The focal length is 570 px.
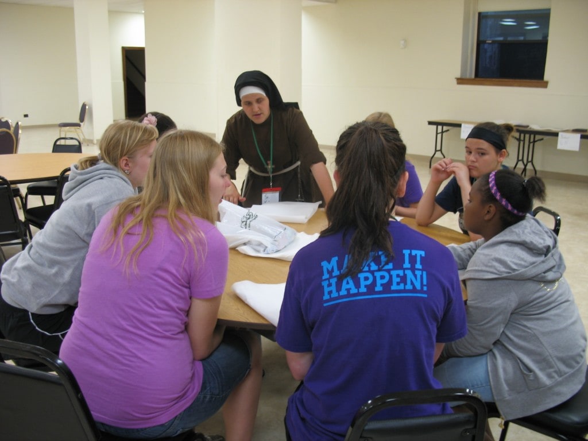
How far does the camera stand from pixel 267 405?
2605 mm

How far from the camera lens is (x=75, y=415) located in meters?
1.36

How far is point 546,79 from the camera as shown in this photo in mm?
8164

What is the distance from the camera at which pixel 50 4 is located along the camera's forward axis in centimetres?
1336

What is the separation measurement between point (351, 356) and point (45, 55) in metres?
14.6

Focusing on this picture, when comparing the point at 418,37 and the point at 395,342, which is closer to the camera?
the point at 395,342

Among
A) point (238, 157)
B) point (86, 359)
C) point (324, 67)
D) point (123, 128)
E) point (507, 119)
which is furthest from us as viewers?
point (324, 67)

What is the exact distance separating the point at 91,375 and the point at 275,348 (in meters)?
1.67

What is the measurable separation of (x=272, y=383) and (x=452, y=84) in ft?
24.7

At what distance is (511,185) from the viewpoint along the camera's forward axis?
1.76m

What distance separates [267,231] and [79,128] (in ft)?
35.4

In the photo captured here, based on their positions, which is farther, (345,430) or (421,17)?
(421,17)

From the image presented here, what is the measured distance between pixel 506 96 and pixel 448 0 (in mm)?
1770

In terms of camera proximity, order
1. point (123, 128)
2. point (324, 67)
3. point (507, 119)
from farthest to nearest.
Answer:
point (324, 67) → point (507, 119) → point (123, 128)

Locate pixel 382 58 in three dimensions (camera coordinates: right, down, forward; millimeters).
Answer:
(1531, -2817, 9922)

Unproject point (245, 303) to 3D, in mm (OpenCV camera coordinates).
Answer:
(-159, 272, 1876)

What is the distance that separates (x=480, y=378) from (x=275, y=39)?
22.9 ft

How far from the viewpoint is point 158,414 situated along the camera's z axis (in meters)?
1.55

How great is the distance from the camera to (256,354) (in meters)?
2.01

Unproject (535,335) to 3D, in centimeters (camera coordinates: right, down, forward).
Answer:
(70, 33, 166)

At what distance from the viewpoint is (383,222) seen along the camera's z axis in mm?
1309

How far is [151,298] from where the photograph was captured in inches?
59.3

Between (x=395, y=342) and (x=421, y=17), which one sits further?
(x=421, y=17)
